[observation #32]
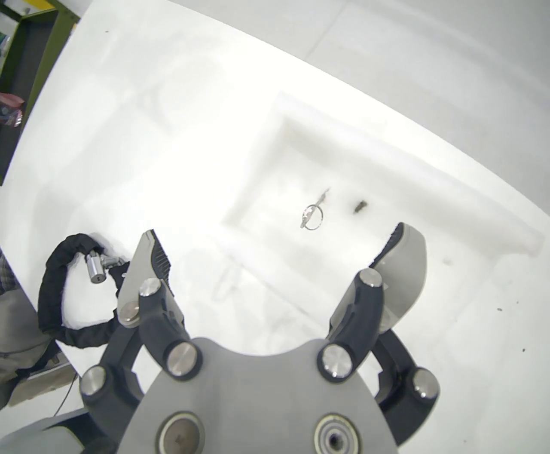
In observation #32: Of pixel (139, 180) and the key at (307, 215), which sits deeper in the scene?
Pixel (139, 180).
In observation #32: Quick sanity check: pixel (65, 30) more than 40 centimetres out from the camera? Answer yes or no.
yes
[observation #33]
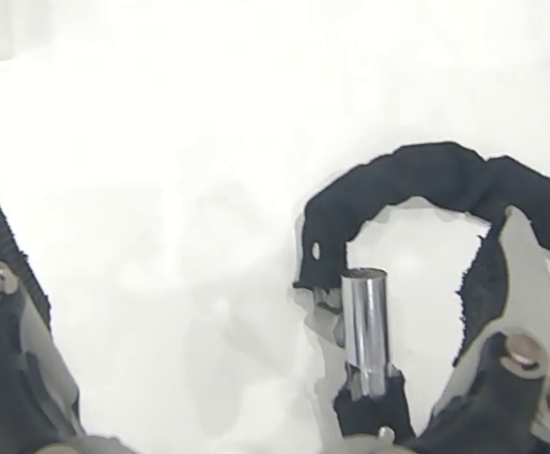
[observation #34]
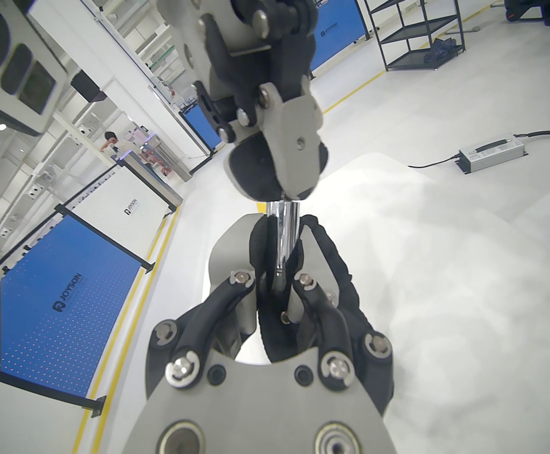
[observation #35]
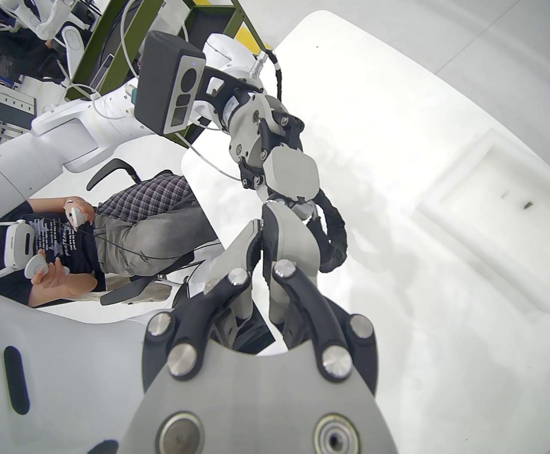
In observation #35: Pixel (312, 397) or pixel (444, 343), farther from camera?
Pixel (444, 343) is further.
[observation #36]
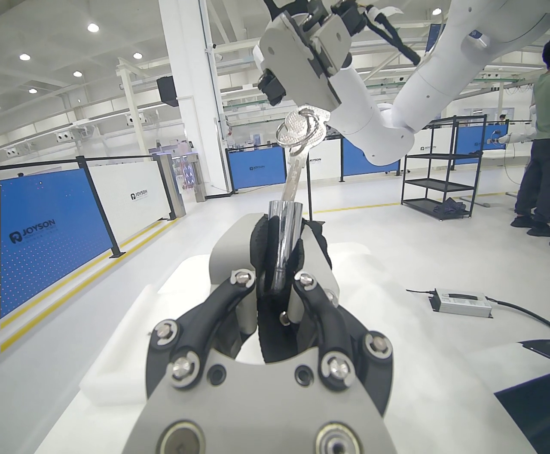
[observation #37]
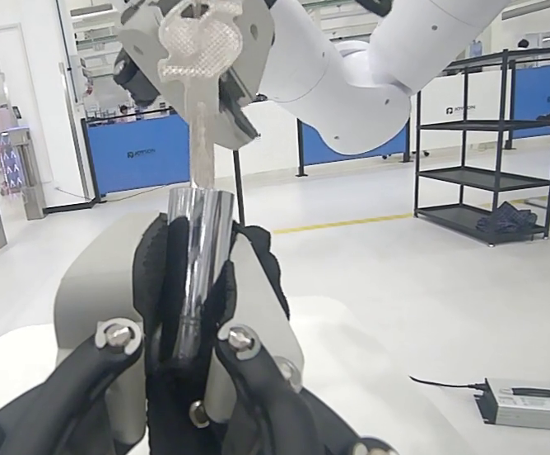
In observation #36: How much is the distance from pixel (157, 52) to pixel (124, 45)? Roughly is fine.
About 70 centimetres, straight-line.
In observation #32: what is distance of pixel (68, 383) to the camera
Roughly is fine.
That's 77 centimetres.
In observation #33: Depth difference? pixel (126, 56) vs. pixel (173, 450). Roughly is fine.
The gap is 4 centimetres.
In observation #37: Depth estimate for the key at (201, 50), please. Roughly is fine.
Estimated at 13 centimetres.
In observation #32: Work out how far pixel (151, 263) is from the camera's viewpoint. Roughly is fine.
Close to 10 centimetres.
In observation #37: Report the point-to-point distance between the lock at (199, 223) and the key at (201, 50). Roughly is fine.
6 centimetres
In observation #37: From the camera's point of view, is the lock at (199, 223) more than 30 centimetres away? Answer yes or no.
no
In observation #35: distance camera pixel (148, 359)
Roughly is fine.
6 centimetres.
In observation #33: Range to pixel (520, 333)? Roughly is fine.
That's 9 centimetres.
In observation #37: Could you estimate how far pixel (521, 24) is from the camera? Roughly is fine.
Close to 633 centimetres.
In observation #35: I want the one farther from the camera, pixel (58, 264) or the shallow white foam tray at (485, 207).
pixel (58, 264)
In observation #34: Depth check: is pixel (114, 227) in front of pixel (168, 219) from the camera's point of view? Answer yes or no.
yes
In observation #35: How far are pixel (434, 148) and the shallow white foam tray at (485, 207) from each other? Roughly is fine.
Looks like 14 centimetres.
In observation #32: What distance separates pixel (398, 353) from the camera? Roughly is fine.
Looks like 8 centimetres.
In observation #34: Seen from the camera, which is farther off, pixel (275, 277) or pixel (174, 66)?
Pixel (174, 66), it's more distant.
